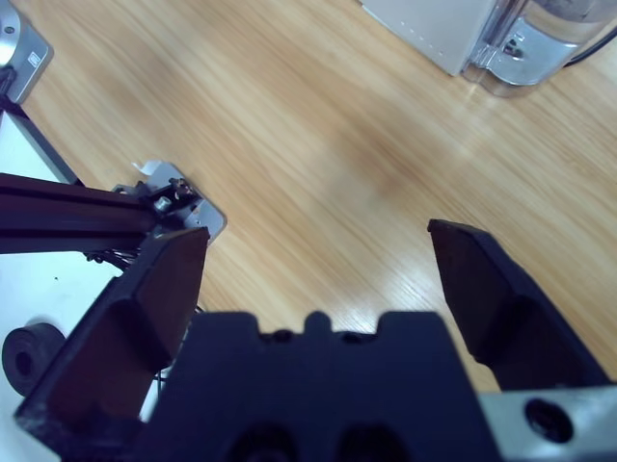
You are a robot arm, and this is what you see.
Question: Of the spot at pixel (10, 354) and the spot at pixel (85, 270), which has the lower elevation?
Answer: spot at pixel (85, 270)

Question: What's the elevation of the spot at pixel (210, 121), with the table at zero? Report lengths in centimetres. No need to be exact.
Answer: 0

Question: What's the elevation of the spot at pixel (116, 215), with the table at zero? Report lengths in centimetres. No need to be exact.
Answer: 9

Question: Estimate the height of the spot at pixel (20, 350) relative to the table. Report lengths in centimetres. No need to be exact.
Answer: 3

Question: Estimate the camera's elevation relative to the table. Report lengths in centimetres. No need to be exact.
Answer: 31

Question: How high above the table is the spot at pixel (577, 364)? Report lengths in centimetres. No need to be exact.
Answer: 24

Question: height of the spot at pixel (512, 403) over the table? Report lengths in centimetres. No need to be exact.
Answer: 26

